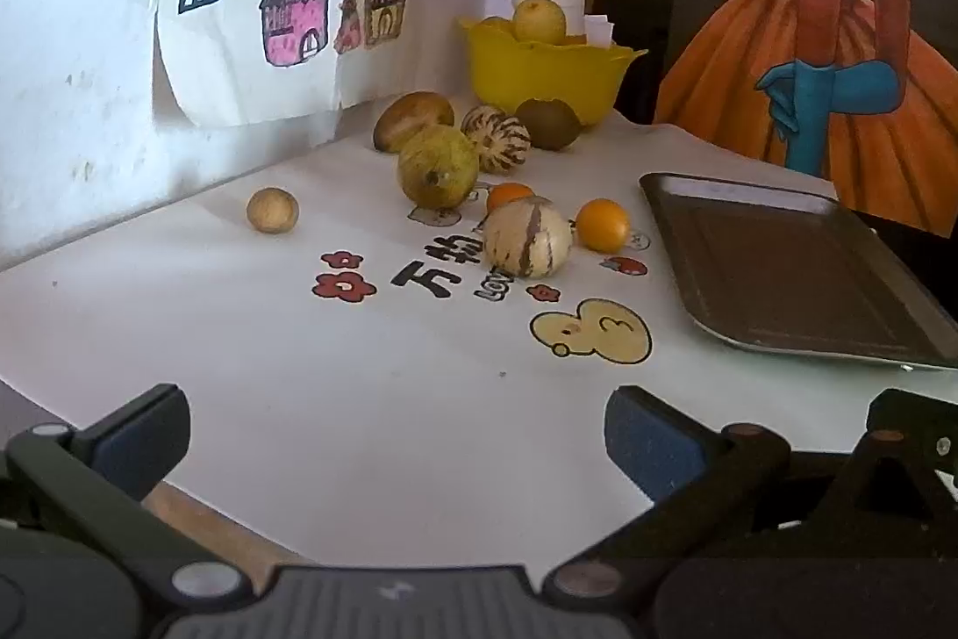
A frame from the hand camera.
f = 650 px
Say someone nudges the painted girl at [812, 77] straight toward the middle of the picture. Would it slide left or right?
left

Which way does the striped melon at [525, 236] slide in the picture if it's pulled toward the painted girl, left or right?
right

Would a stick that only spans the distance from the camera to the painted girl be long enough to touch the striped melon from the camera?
yes

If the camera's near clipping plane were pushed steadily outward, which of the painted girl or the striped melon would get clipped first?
the striped melon

